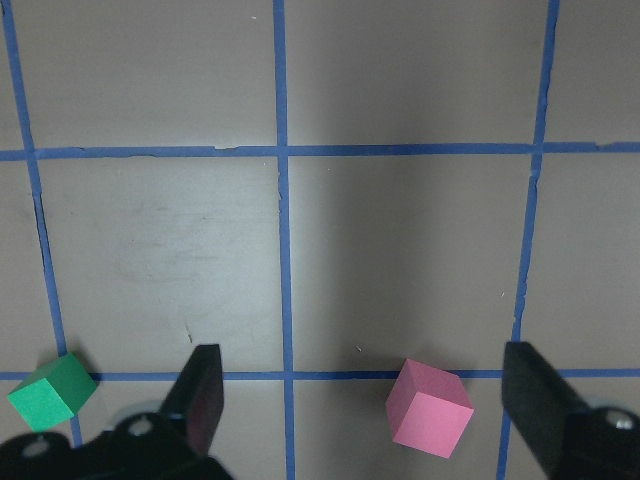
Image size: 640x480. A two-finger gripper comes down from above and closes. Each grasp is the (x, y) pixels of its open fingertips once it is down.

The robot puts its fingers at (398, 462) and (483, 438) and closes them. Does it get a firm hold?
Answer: No

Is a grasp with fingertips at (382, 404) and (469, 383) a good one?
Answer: Yes

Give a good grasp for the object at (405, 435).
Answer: [[382, 415], [470, 390]]

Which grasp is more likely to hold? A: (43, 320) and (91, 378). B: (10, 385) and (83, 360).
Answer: B

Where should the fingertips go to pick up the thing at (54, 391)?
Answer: [[38, 357], [85, 412]]

